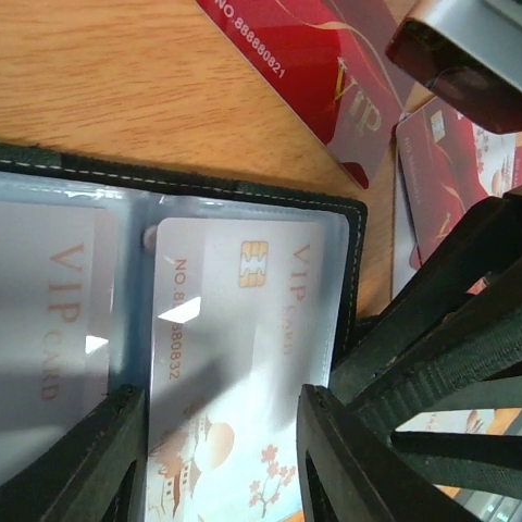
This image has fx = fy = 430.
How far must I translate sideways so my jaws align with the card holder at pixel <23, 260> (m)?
left: 0.036 m

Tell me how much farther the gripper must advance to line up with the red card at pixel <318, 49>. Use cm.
6.6 cm

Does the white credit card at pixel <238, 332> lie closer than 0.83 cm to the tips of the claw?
no

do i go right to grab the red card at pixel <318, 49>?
yes

